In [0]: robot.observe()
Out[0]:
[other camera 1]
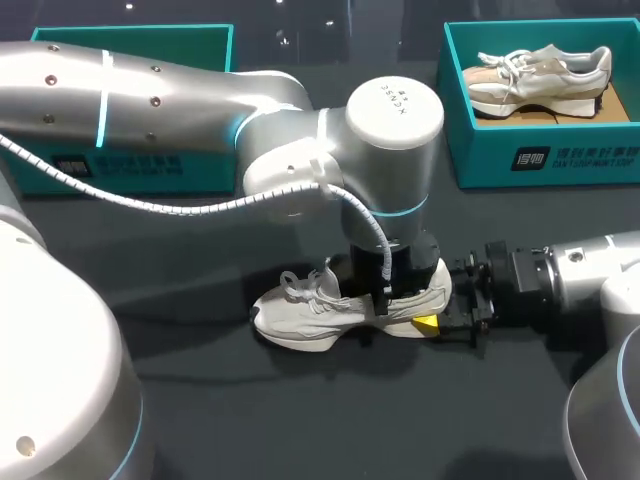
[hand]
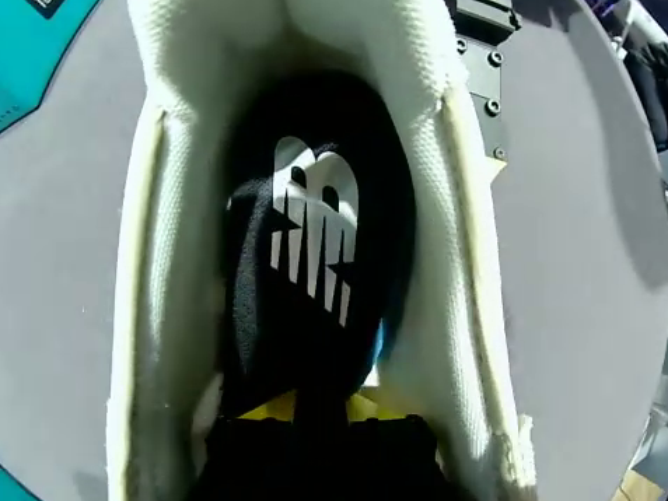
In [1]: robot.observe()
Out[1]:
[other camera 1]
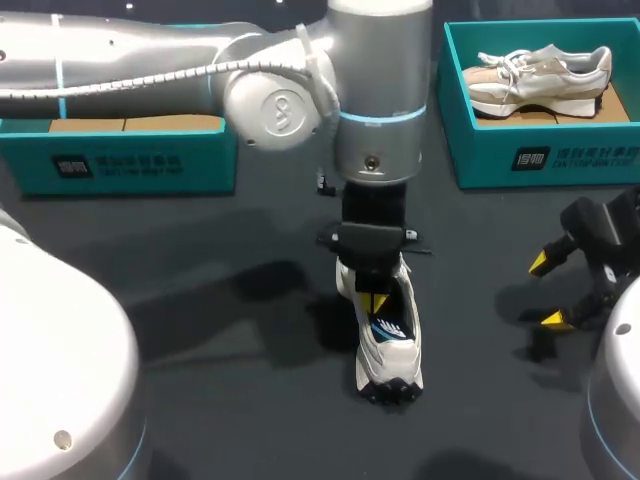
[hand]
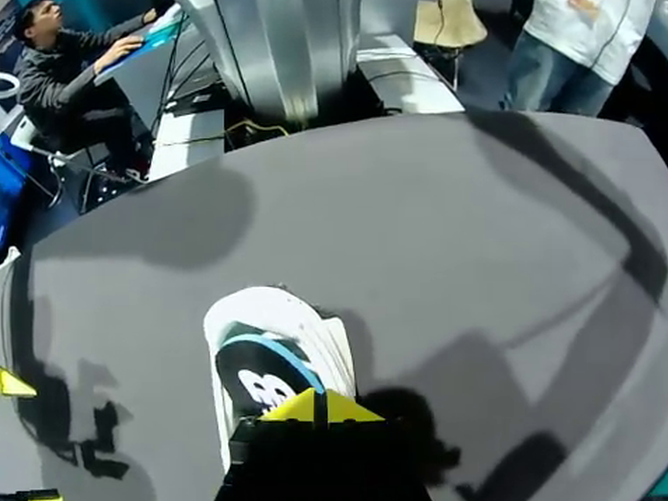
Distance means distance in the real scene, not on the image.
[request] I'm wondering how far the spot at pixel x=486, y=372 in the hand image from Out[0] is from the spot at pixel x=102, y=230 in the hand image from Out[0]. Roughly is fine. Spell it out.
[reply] eighteen centimetres
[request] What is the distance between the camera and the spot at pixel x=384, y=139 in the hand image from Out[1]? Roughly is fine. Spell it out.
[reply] thirty-three centimetres
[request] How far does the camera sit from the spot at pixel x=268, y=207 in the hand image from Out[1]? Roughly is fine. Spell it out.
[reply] thirty centimetres
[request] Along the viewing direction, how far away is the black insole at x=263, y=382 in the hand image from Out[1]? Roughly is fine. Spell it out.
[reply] fourteen centimetres
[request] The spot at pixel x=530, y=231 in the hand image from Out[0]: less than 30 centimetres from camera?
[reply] yes
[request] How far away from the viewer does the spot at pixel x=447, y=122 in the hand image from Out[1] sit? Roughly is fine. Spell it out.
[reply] thirty-four centimetres
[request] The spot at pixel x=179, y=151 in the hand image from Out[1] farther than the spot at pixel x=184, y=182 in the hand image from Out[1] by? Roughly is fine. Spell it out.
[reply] thirty-three centimetres
